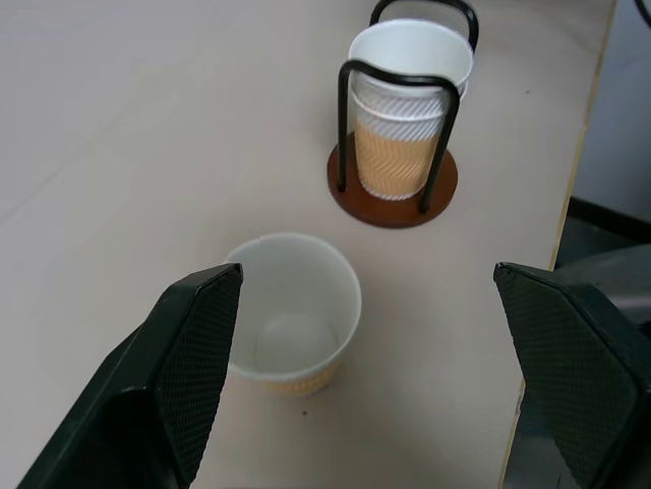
Q1. Is the camera closer to the spot at pixel (579, 59) than to the spot at pixel (285, 242)?
A1. No

Q2. What distance is the spot at pixel (310, 242) from the camera at in inches?
A2. 8.2

Q3. Tell me how far into the scene the spot at pixel (245, 116) sits, measured from the camera. Use inches.
A3. 14.7

